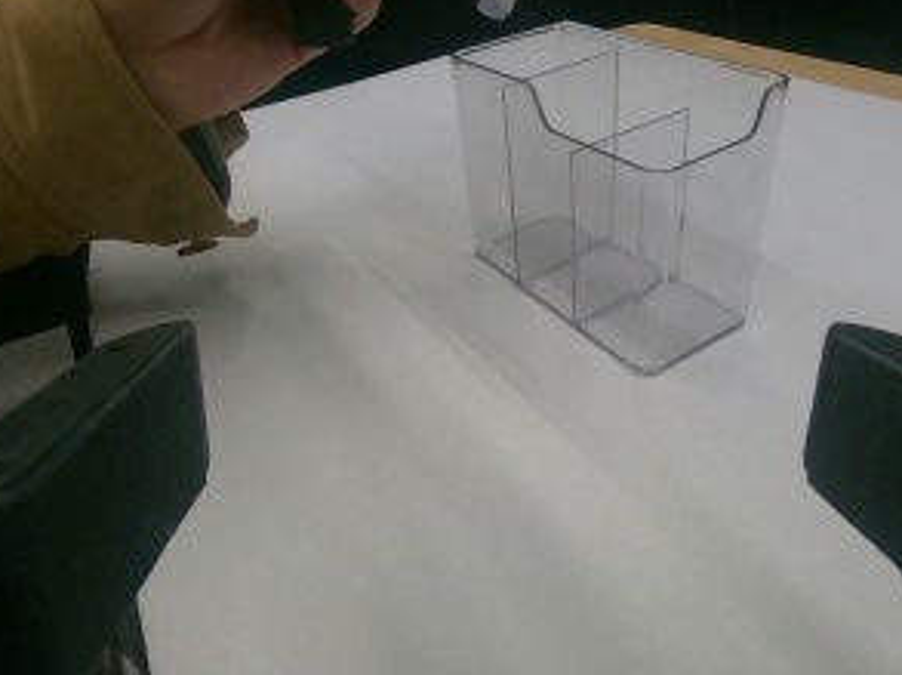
Input: 300 millimetres of clearance, enough for the box at (567, 81)?
Output: Yes
